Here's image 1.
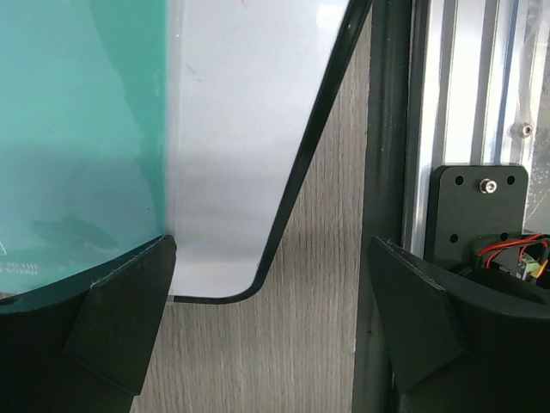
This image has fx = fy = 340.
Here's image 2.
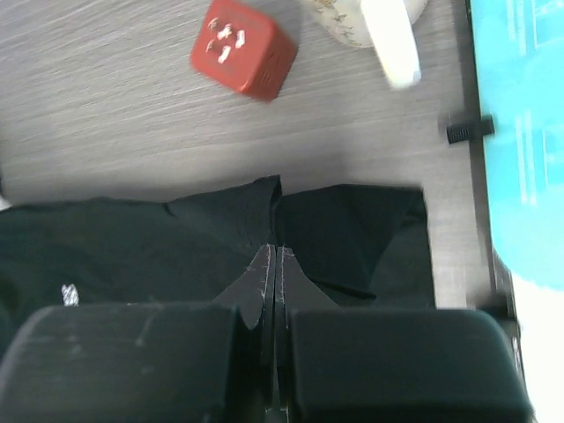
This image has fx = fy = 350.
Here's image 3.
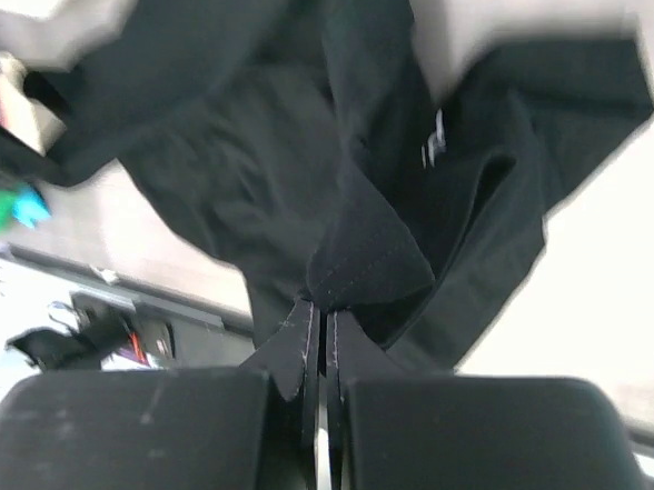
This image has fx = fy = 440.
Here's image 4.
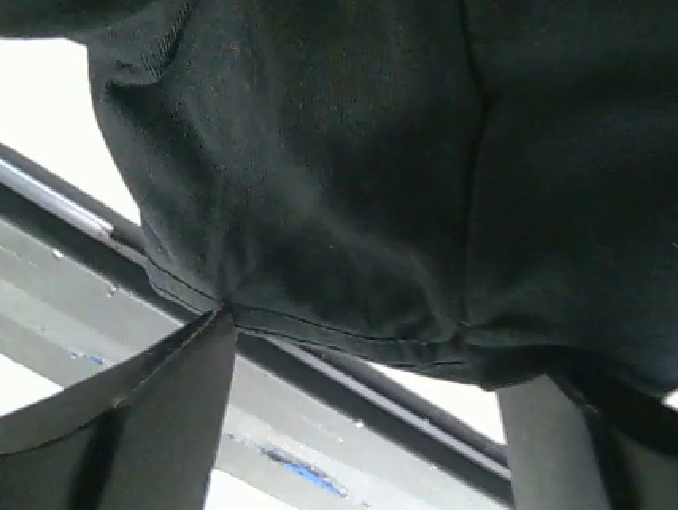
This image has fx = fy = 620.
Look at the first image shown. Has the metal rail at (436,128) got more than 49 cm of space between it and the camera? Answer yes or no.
no
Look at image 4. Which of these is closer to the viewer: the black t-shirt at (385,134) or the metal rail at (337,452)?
the black t-shirt
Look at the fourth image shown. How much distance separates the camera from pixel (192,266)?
14.8 cm
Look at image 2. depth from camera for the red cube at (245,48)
24.4 cm
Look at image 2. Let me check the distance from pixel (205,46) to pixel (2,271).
43.6 cm
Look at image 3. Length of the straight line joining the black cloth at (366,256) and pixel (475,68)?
23.8 cm
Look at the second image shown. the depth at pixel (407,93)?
26.7 cm
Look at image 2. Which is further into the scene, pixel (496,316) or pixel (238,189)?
pixel (238,189)
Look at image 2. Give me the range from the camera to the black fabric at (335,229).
29.5 cm
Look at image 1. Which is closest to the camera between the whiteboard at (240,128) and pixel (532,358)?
pixel (532,358)
